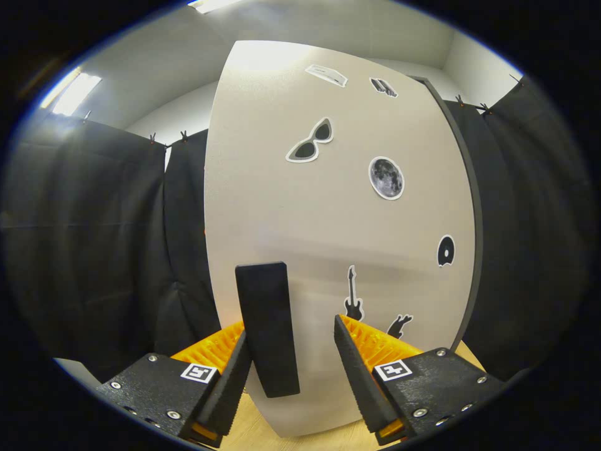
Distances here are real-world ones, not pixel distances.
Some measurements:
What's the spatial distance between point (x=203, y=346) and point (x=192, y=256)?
about 905 mm
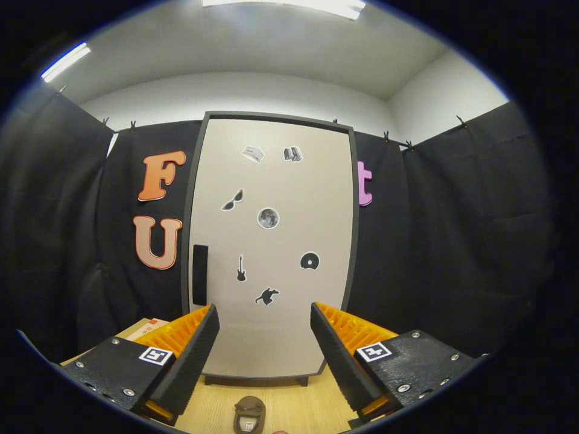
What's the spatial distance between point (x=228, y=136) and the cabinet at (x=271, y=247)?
about 344 mm
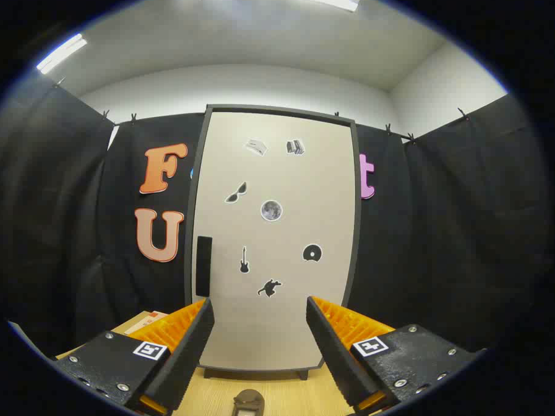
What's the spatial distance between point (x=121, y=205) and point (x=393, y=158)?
about 1658 mm
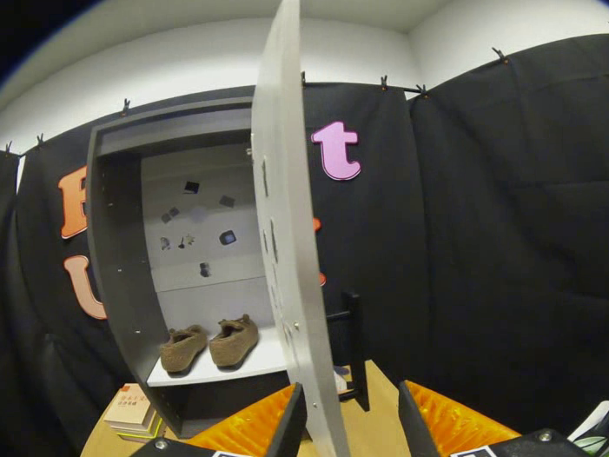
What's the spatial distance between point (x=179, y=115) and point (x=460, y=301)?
about 1118 mm
